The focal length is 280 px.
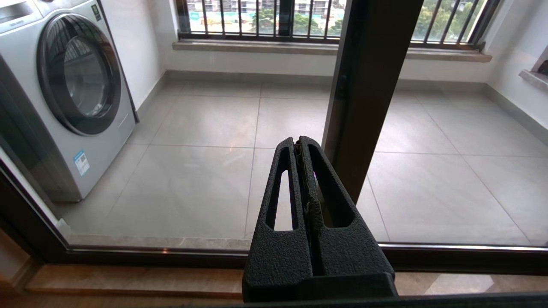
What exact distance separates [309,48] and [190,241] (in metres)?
1.617

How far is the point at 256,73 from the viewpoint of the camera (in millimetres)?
2183

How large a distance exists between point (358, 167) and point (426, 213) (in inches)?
32.10

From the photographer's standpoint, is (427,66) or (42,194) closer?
(42,194)

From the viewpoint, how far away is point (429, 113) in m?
1.906

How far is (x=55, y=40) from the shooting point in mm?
1000

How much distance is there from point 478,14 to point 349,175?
6.918 ft

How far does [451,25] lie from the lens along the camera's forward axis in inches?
79.88

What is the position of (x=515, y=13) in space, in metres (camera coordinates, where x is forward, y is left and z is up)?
(1.876, -1.675, 0.964)

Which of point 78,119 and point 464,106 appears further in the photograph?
point 464,106

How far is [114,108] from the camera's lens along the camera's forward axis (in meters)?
1.372

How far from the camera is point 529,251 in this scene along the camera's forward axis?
1.118 metres

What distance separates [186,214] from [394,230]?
91.8 centimetres

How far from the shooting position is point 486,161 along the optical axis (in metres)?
1.553

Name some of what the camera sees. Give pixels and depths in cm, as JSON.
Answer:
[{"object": "door track", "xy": [128, 253], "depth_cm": 104.1}]

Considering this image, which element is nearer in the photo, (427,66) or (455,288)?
(455,288)

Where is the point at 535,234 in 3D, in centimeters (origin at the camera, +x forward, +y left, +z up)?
(121.8, -118.2, -35.8)

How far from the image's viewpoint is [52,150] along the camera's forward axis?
3.460ft
